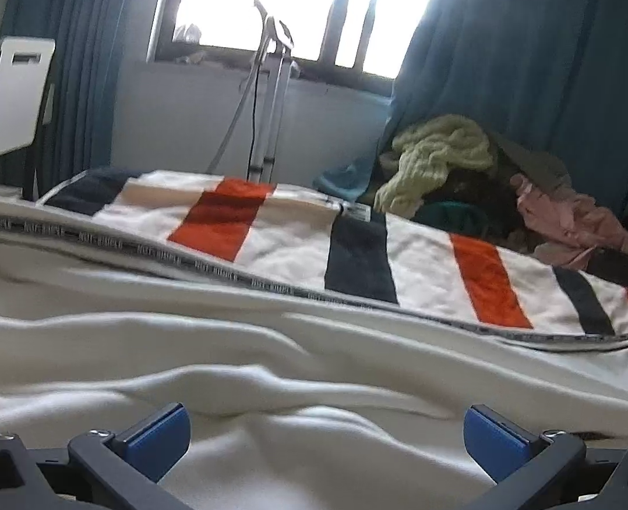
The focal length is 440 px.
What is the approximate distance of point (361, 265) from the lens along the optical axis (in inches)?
24.42

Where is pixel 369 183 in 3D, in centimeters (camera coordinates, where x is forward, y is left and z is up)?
(163.3, -20.8, 27.4)

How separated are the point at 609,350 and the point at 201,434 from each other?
1.819 feet

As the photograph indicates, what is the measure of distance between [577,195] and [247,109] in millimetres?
1367

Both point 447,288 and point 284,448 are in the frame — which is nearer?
point 284,448

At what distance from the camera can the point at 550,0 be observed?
148.1cm

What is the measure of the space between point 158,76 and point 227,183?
4.357ft

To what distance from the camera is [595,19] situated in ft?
4.92

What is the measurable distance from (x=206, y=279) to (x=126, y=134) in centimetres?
172.4

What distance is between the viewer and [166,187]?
2.113 feet

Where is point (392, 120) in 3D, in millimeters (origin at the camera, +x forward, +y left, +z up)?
(1655, -305, 536)

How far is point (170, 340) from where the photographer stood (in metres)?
0.29

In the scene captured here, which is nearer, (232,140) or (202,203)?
(202,203)

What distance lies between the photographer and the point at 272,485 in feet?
0.76

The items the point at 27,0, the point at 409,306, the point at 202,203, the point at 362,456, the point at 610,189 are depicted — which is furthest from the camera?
the point at 610,189

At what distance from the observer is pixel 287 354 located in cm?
31.5

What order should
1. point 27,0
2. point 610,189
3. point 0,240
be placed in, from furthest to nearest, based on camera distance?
point 610,189, point 27,0, point 0,240

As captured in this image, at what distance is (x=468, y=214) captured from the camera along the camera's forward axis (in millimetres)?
1346

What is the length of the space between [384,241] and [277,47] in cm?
105.9

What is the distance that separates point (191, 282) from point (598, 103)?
207.0 cm

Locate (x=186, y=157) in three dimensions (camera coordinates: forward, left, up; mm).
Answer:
(1834, 557, 436)

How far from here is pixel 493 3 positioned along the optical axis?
4.925 ft

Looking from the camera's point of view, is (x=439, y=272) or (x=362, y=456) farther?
(x=439, y=272)
